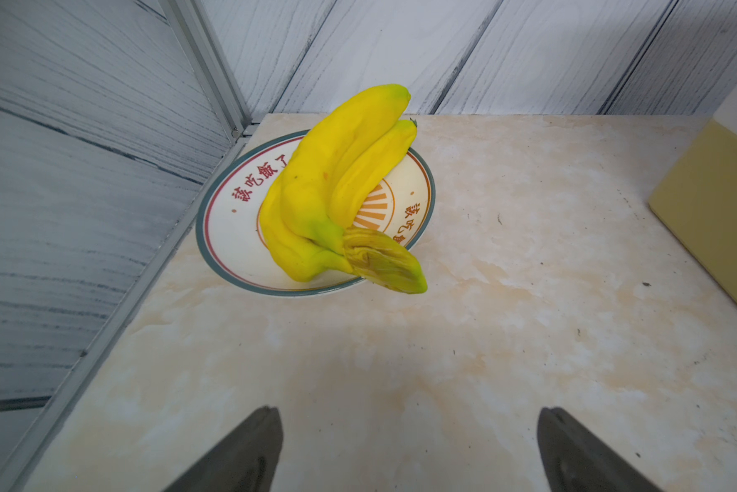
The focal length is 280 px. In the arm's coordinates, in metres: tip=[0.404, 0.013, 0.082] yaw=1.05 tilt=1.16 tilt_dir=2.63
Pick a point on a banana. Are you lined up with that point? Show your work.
Banana: pixel (380, 157)
Spot straight below the gripper: (402, 449)
Error right in the picture ≈ -0.017 m
Error up in the picture ≈ 0.195 m
Picture right, in the arm's axes = (cos(yaw), sin(yaw)) = (cos(1.05), sin(1.05)) = (0.498, 0.867)
Picture up, in the arm's axes = (-sin(yaw), cos(yaw)) = (-0.867, 0.498)
Move = error right × picture right + error up × picture up = -0.017 × (0.498, 0.867) + 0.195 × (-0.867, 0.498) = (-0.178, 0.082) m
Goal = tip + move = (0.404, 0.013) + (-0.178, 0.082) = (0.226, 0.095) m
Length of the move = √((-0.178)² + 0.082²) = 0.196 m
Lined up (within 0.02 m)? 0.196 ≥ 0.02, so no
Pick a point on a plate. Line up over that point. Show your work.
Plate: pixel (395, 212)
Spot straight below the gripper: (402, 449)
Error right in the picture ≈ -0.005 m
Error up in the picture ≈ 0.164 m
Picture right, in the arm's axes = (cos(yaw), sin(yaw)) = (cos(1.05), sin(1.05)) = (0.498, 0.867)
Picture up, in the arm's axes = (-sin(yaw), cos(yaw)) = (-0.867, 0.498)
Move = error right × picture right + error up × picture up = -0.005 × (0.498, 0.867) + 0.164 × (-0.867, 0.498) = (-0.145, 0.077) m
Goal = tip + move = (0.404, 0.013) + (-0.145, 0.077) = (0.259, 0.090) m
Length of the move = √((-0.145)² + 0.077²) = 0.164 m
Lined up already (within 0.02 m)? 0.164 ≥ 0.02, so no
